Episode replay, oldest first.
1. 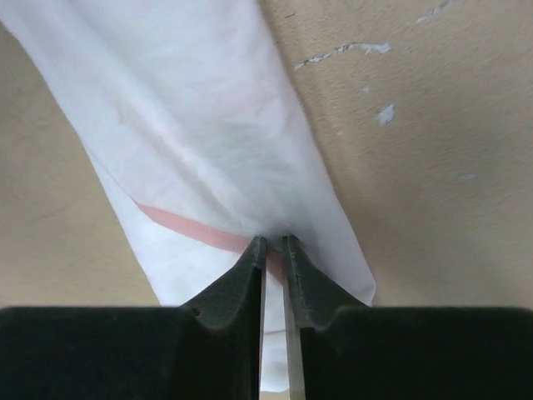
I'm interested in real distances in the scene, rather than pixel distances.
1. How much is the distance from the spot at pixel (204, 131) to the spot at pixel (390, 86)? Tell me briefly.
~2.6 inches
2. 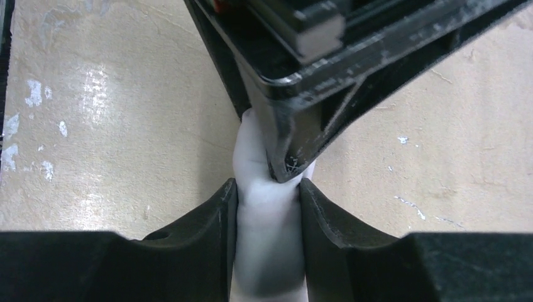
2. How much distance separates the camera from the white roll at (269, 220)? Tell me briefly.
Roughly 5.0 inches from the viewpoint.
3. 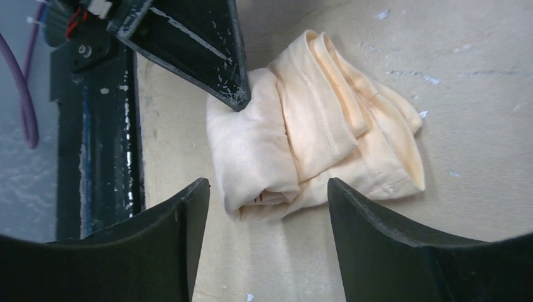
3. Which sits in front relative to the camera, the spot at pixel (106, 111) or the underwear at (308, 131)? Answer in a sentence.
The nearer one is the underwear at (308, 131).
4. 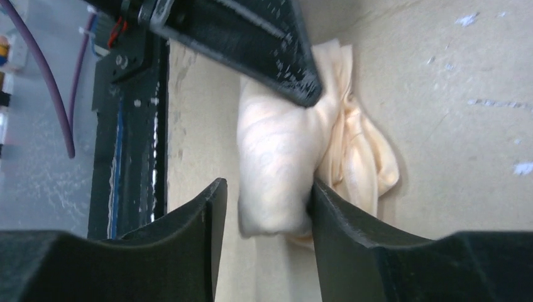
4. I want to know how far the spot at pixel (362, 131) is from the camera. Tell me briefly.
Around 5.5 inches.
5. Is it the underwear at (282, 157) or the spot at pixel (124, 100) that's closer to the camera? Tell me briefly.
Closer: the underwear at (282, 157)
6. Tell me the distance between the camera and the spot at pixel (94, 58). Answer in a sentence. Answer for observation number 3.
The depth is 11.4 inches.
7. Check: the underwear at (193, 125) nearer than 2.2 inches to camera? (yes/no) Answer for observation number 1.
No.
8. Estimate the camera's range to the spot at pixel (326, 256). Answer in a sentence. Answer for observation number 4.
It's 4.0 inches away.
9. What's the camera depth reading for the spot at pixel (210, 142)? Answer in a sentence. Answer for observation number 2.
The camera is 6.0 inches from the spot at pixel (210, 142).
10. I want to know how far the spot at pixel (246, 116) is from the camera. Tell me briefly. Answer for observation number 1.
About 4.8 inches.
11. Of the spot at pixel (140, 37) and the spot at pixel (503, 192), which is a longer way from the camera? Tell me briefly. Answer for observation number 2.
Probably the spot at pixel (503, 192).
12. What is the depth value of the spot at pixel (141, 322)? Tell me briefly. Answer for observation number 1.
1.3 inches or so.
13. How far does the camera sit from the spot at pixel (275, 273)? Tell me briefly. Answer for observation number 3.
Around 7.4 inches.
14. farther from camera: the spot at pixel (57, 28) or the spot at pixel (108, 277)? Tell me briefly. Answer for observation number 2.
The spot at pixel (57, 28), I'd say.
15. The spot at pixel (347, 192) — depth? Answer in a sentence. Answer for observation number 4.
It's about 5.3 inches away.
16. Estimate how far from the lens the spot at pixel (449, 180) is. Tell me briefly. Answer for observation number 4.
Around 4.8 inches.
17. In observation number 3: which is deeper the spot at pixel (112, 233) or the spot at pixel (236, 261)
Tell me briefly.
The spot at pixel (236, 261), by depth.
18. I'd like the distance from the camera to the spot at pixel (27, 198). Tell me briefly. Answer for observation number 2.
Depth: 5.0 inches.
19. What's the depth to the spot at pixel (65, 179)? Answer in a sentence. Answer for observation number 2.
It's 5.2 inches away.
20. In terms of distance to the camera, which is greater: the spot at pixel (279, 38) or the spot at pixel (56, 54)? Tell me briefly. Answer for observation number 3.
Probably the spot at pixel (56, 54).
